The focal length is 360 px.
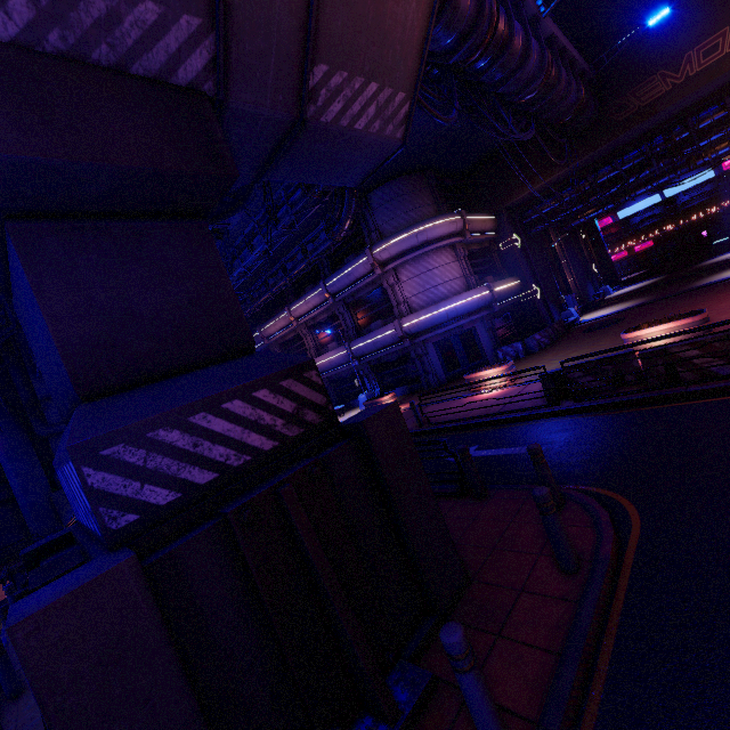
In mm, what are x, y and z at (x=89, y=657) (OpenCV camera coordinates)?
(-1842, 1957, 2441)

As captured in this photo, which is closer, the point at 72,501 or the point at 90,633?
the point at 90,633

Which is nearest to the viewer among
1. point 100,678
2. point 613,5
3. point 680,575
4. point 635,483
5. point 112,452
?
point 100,678

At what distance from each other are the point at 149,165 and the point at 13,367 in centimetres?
2577

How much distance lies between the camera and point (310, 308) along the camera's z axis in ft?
90.0

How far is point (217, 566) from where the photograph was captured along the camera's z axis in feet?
10.5

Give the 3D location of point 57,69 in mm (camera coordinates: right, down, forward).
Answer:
(-3114, -2998, 3697)

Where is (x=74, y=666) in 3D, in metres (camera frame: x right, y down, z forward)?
(-1.90, 1.97, 2.39)

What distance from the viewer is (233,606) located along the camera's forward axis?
3219 millimetres

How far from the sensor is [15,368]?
71.7ft

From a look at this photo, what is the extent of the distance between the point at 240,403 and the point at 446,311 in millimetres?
18000

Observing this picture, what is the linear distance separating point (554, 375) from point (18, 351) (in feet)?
93.8

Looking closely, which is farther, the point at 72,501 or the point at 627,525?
the point at 627,525

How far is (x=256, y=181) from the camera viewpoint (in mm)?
7152

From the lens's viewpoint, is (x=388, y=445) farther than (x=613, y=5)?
No

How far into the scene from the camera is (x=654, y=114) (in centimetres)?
1841

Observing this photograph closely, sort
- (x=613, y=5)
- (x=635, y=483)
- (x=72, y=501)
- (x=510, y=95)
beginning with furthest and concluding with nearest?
(x=613, y=5) → (x=510, y=95) → (x=635, y=483) → (x=72, y=501)

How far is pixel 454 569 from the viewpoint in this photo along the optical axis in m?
4.93

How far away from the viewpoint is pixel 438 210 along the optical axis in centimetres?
2208

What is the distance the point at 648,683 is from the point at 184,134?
7457 millimetres

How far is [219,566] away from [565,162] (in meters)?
26.2

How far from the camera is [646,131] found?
20797 millimetres

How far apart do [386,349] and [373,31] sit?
59.9 feet
